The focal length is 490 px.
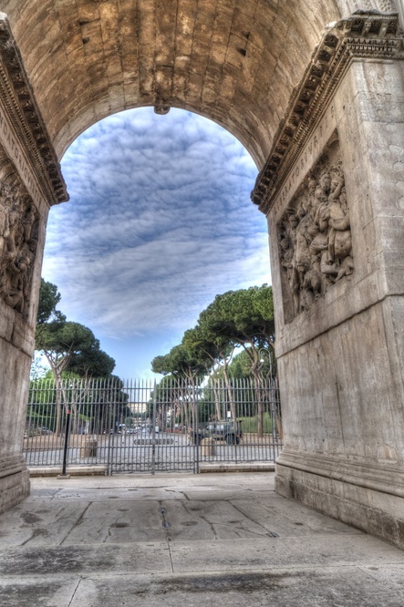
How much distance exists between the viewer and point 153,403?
1685 centimetres

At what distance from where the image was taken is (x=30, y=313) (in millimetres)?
10361

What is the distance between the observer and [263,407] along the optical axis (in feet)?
72.3

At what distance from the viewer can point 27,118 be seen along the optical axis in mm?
8332

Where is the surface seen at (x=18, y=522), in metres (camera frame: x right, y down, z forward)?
(-2.47, 2.92, 7.03)

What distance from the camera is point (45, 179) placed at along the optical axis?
1038 centimetres

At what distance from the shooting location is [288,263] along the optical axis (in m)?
10.4

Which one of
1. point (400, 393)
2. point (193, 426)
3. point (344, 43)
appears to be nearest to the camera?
point (400, 393)

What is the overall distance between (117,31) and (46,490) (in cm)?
1005

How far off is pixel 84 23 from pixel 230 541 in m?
9.72

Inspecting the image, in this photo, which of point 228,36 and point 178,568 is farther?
point 228,36

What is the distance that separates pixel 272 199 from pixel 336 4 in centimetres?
469

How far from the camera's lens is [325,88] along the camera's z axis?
7642mm

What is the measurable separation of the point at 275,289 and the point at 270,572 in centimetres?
734

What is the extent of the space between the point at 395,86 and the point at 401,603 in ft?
20.1

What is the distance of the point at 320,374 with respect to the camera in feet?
27.3

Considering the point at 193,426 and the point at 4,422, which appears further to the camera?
the point at 193,426

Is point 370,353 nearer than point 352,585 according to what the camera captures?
No

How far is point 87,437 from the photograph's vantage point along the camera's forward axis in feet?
63.3

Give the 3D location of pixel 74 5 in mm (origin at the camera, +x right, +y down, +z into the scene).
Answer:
(-2533, -5899, 9188)

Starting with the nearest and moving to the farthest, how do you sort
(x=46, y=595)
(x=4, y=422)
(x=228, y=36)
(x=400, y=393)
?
(x=46, y=595)
(x=400, y=393)
(x=4, y=422)
(x=228, y=36)

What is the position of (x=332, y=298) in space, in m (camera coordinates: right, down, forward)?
(1.99, -0.10, 7.61)

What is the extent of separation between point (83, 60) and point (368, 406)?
935 centimetres
